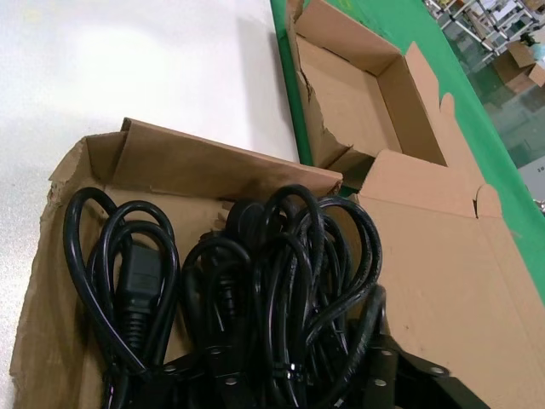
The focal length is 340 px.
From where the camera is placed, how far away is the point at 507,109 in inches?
153.32

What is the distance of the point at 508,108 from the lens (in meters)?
3.95

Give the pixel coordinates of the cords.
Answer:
(282,281)

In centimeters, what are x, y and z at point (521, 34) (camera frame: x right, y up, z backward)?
(331.6, 230.7, -442.8)

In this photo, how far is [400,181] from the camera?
1.036ft

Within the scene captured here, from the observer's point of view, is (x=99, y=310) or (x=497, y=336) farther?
(x=497, y=336)

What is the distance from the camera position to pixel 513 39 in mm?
4444

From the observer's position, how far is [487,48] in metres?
4.56

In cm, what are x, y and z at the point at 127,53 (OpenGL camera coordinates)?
(-13.2, 13.8, -29.7)

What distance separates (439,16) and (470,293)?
482.9cm

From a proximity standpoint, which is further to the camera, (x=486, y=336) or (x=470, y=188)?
(x=470, y=188)

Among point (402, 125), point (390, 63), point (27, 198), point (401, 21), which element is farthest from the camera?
point (401, 21)

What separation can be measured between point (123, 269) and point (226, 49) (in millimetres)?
281

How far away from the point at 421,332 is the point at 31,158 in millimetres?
302

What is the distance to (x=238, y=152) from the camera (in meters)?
0.23

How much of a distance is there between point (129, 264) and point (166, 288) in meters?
0.03

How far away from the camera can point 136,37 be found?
1.020 ft

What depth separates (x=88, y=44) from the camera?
27.9 cm
